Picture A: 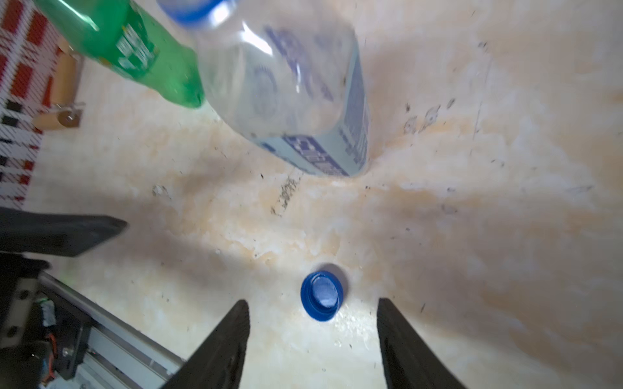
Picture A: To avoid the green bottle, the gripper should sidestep right.
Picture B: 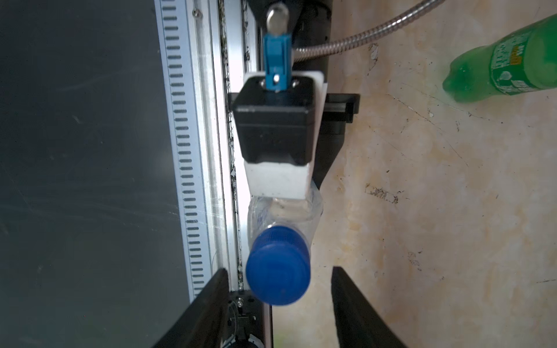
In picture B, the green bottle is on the right.
